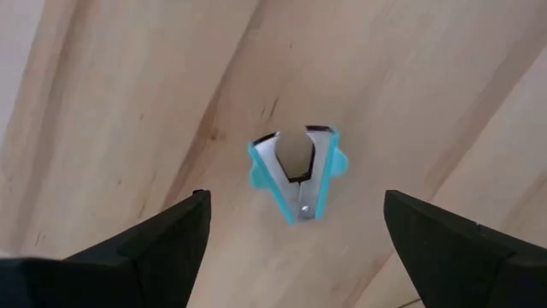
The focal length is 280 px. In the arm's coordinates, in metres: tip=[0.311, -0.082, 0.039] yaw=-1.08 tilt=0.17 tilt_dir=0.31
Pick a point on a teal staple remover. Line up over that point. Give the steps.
Teal staple remover: at (299, 192)
Spot straight below the gripper: (293, 179)
Offset right in the picture ≈ 0.003 m
Offset up in the picture ≈ -0.006 m
Picture right, in the arm's axes = (cos(yaw), sin(yaw)) = (cos(-1.08), sin(-1.08)) = (0.471, -0.882)
Picture up, in the arm's axes = (-sin(yaw), cos(yaw)) = (0.882, 0.471)
Move = offset right × picture right + offset up × picture up = 0.003 × (0.471, -0.882) + (-0.006) × (0.882, 0.471) = (-0.004, -0.005) m
New position = tip + move = (0.311, -0.082) + (-0.004, -0.005) = (0.307, -0.087) m
Distance to move = √((-0.004)² + (-0.005)²) = 0.006 m
Lined up before moving (within 0.02 m)? 0.006 < 0.02, so yes
